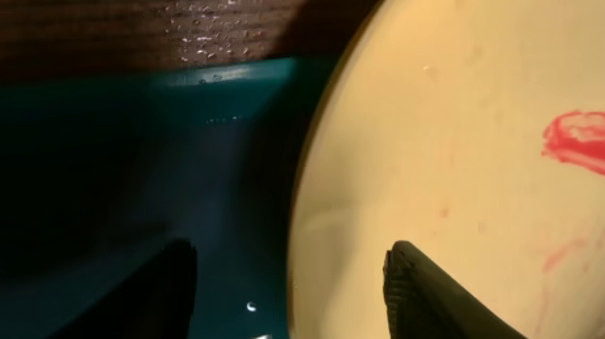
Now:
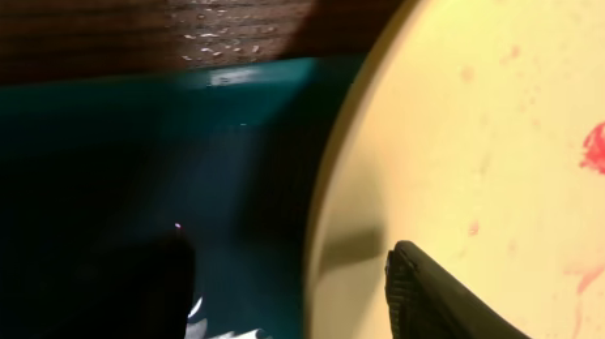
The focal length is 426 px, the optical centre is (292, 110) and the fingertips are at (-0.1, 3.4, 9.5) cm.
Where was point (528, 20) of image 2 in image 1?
[489, 24]
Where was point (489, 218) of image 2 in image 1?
[458, 201]
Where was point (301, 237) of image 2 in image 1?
[285, 221]
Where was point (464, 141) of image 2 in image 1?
[433, 133]
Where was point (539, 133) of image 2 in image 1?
[501, 125]
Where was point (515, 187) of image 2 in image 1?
[482, 176]
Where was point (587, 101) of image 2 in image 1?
[545, 96]
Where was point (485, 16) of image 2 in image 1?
[447, 20]
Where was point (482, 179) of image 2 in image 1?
[450, 166]
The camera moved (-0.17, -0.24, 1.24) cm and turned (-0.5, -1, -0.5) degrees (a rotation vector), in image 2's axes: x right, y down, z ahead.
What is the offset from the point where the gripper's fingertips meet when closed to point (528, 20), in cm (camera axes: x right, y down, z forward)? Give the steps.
Match in image 1: (489, 24)
Lens distortion: small
Without the rotation = (489, 24) rotated by (0.5, 1, 0.5) degrees = (499, 21)
Shift in x = 499 - 528 = -29 px
Pixels from centre = 499 - 292 = 207 px
Depth = (focal length × move right - pixels from centre × move ahead) / shift = (426 × (-0.17) - 207 × 1.24) / (-29) = (-72.42 - 256.68) / (-29) = -329.1 / (-29) = 11.3 cm
Right of the camera = (x - centre x) × depth / focal length = (528 - 292) × 11.3 / 426 = 6.3 cm
Down from the camera = (y - centre y) × depth / focal length = (20 - 110) × 11.3 / 426 = -2.4 cm
From the fingertips = (right, down, depth) - fingertips = (6.3, -2.4, 11.3) - (-0.1, 3.4, 9.5) = (6.4, -5.8, 1.8) cm
Would closing now pinch that exact spot? no
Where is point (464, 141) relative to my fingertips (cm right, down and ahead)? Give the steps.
Match in image 1: (433, 133)
Lens distortion: small
Without the rotation = (433, 133) rotated by (0.5, 1, 0.5) degrees = (441, 131)
Shift in x = 441 - 464 = -23 px
Pixels from centre = 441 - 292 = 149 px
Depth = (focal length × move right - pixels from centre × move ahead) / shift = (426 × (-0.17) - 149 × 1.24) / (-23) = (-72.42 - 184.76) / (-23) = -257.18 / (-23) = 11.2 cm
Right of the camera = (x - centre x) × depth / focal length = (464 - 292) × 11.2 / 426 = 4.5 cm
Down from the camera = (y - centre y) × depth / focal length = (141 - 110) × 11.2 / 426 = 0.8 cm
From the fingertips = (right, down, depth) - fingertips = (4.5, 0.8, 11.2) - (-0.1, 3.4, 9.5) = (4.6, -2.6, 1.7) cm
Would closing now pinch that exact spot? no
